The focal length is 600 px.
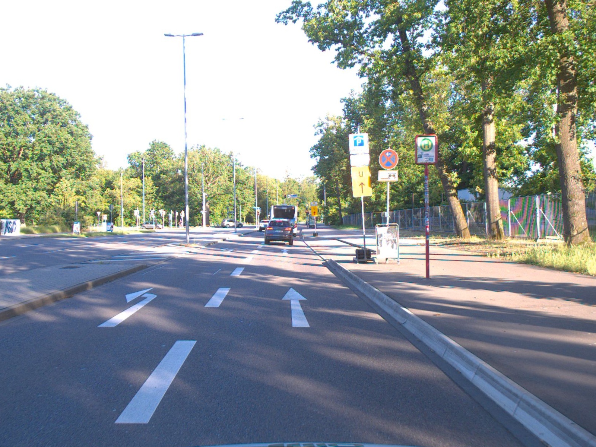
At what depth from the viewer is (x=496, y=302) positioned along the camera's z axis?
9.42 m

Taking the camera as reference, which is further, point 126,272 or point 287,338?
point 126,272

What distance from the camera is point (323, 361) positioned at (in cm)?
637

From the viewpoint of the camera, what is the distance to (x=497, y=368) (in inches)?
219

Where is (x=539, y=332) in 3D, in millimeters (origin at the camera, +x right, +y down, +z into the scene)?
(2781, 1198, 6997)

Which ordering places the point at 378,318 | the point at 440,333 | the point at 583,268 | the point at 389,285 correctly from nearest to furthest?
the point at 440,333, the point at 378,318, the point at 389,285, the point at 583,268

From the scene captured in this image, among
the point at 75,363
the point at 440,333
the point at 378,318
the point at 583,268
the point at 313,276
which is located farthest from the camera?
the point at 313,276

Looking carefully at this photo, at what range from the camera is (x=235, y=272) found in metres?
16.8

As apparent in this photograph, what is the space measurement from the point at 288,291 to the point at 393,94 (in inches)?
823

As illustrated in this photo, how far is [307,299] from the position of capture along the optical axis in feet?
36.9

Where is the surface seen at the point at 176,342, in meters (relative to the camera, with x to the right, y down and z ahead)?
(-1.46, 1.37, 7.21)

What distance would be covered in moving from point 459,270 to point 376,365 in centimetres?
930

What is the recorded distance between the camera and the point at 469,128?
86.3ft

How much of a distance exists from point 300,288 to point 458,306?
4.67 metres

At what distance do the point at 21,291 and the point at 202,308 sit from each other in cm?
350

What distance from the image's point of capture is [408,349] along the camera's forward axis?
708 cm

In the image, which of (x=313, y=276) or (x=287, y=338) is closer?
(x=287, y=338)

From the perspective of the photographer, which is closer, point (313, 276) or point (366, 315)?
point (366, 315)

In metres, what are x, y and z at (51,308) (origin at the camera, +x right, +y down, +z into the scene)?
(-4.07, 1.34, 9.84)

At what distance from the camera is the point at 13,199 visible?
7868 cm

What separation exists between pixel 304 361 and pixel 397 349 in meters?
1.21

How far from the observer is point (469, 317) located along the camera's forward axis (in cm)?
814

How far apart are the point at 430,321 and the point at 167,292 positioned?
6.04 meters
